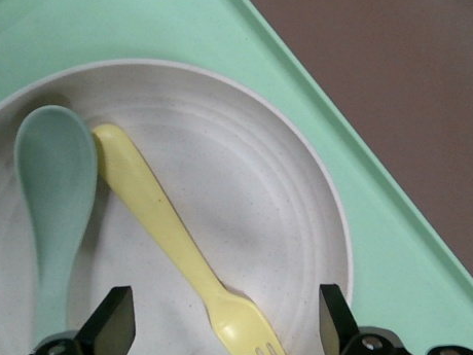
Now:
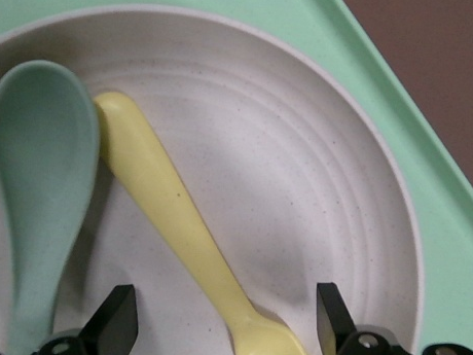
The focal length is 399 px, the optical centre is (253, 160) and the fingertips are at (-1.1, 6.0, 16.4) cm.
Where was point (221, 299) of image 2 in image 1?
[198, 281]
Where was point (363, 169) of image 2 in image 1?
[304, 173]
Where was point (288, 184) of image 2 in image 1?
[248, 188]
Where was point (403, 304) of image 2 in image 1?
[339, 277]
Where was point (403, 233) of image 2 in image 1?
[336, 223]
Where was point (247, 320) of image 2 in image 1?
[219, 297]
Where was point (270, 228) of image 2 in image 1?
[235, 224]
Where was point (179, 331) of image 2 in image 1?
[166, 308]
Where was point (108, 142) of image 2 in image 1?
[104, 162]
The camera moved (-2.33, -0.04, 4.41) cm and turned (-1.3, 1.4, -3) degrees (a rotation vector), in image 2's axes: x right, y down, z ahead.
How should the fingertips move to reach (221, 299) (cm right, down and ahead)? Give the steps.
In image 1: (198, 281)
Lens distortion: small
With the camera's turn undone = (198, 281) rotated by (1.3, -1.4, 3) degrees = (182, 268)
Shift in x = 182 - 221 = -39 px
Pixels from centre = 182 - 253 = -71 px
Depth = (focal length * move right - pixels from centre * move ahead) / shift = (399 * (-2.33) - (-71) * 4.41) / (-39) = (-929.67 - (-313.11)) / (-39) = -616.56 / (-39) = 15.8 cm
Right of the camera = (x - centre x) * depth / focal length = (221 - 253) * 15.8 / 399 = -1.3 cm
Down from the camera = (y - centre y) * depth / focal length = (299 - 160) * 15.8 / 399 = 5.5 cm
Offset = (right, down, depth) - fingertips = (-1.3, 5.5, 15.8) - (-1.1, 6.0, 16.4) = (-0.2, -0.5, -0.6) cm
Is that point where the fingertips would close? yes
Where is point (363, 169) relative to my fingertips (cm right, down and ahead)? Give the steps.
In image 1: (304, 173)
Lens distortion: small
With the camera's turn undone = (304, 173) rotated by (1.3, -1.4, 3) degrees = (294, 166)
Shift in x = 294 - 363 = -69 px
Pixels from centre = 294 - 253 = 41 px
Depth = (focal length * move right - pixels from centre * move ahead) / shift = (399 * (-2.33) - 41 * 4.41) / (-69) = (-929.67 - 180.81) / (-69) = -1110.48 / (-69) = 16.1 cm
Right of the camera = (x - centre x) * depth / focal length = (363 - 253) * 16.1 / 399 = 4.4 cm
Down from the camera = (y - centre y) * depth / focal length = (169 - 160) * 16.1 / 399 = 0.4 cm
Offset = (right, down, depth) - fingertips = (4.4, 0.4, 16.1) - (-1.1, 6.0, 16.4) = (5.5, -5.6, -0.3) cm
Is that point where the fingertips would close? no
